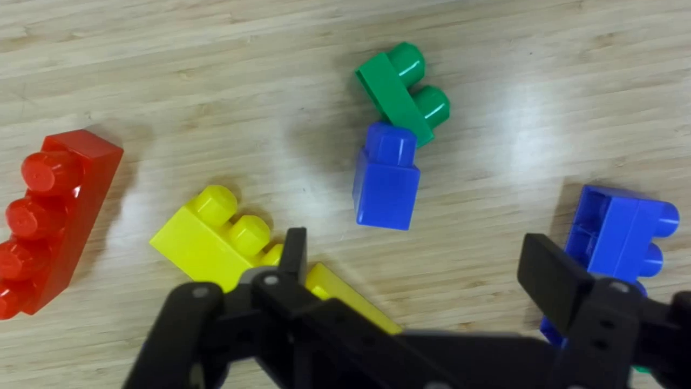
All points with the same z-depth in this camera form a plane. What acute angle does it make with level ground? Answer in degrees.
18 deg
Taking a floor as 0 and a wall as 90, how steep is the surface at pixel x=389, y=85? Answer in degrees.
9 deg
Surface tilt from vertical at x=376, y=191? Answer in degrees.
87 deg
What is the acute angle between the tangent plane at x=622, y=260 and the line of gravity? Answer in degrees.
87 deg
